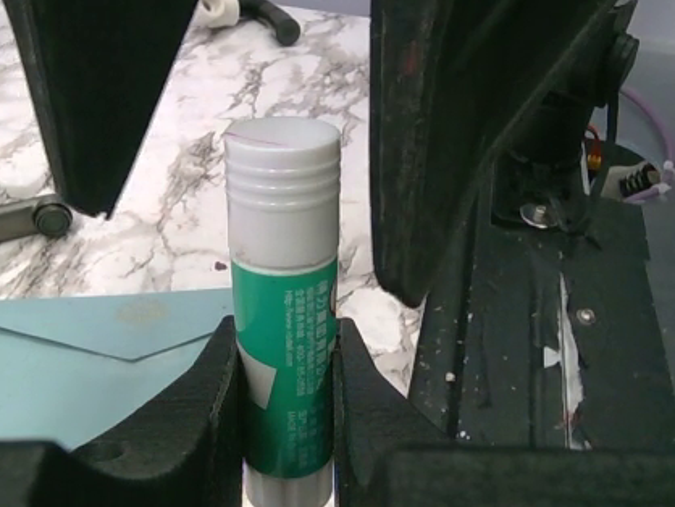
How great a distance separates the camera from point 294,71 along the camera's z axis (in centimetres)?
64.4

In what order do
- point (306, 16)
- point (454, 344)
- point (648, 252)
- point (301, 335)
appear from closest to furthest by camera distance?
point (301, 335), point (454, 344), point (648, 252), point (306, 16)

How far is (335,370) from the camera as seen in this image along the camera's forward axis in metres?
0.11

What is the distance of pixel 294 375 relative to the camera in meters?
0.12

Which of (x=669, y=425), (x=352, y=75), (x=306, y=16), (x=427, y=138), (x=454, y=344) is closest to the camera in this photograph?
(x=427, y=138)

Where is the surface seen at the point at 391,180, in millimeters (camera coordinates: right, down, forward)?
(8, -11, 93)

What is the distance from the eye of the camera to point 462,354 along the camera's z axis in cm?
39.2

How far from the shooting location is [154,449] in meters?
0.08

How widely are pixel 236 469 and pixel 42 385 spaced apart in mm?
327

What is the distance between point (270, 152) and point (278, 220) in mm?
11

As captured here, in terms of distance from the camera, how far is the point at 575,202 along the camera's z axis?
49.1cm

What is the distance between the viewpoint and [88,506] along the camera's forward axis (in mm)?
32

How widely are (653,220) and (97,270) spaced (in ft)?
1.35

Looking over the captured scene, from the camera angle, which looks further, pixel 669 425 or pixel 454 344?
pixel 454 344

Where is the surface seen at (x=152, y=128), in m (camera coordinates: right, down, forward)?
(-0.163, -0.110, 0.553)

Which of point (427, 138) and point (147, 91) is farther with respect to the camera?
point (147, 91)

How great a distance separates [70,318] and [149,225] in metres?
0.10

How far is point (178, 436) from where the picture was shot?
0.08 meters

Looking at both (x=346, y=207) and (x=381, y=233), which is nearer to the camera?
(x=381, y=233)

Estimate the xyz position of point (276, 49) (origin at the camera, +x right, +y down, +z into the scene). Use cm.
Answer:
(-6.6, -22.0, 68.0)

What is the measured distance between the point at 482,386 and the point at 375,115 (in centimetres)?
30.8

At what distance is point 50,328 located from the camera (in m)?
0.38
